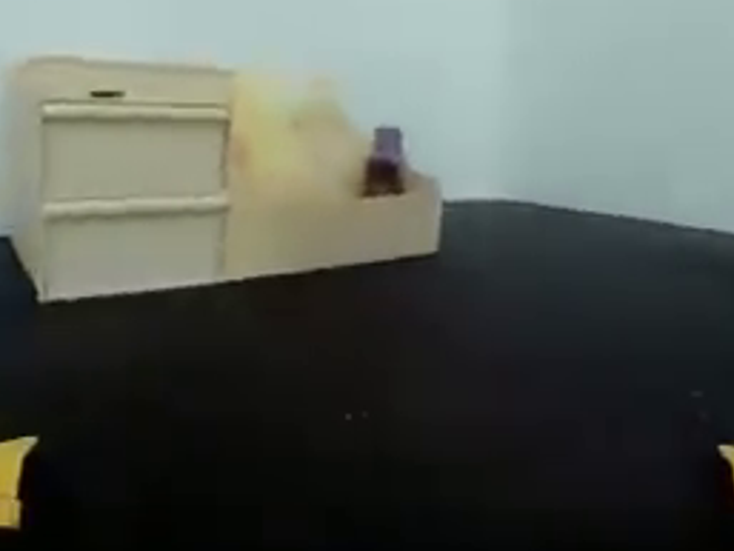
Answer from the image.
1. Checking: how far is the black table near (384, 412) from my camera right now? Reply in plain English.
The black table near (384, 412) appears at a camera distance of 249 mm.
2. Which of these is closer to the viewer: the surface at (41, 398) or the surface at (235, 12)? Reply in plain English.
From the camera's viewpoint, the closer of the surface at (41, 398) and the surface at (235, 12) is the surface at (41, 398).
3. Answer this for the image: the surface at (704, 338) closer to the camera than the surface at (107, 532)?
nope
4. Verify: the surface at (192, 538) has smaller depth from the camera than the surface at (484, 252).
yep
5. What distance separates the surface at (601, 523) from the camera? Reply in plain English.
Seen from the camera, the surface at (601, 523) lies at a depth of 167 mm.
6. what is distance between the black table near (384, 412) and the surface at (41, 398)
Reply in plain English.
From the black table near (384, 412) to the surface at (41, 398) it is 144 mm.
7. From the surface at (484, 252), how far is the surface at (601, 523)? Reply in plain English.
The distance separating the surface at (484, 252) and the surface at (601, 523) is roughly 413 mm.
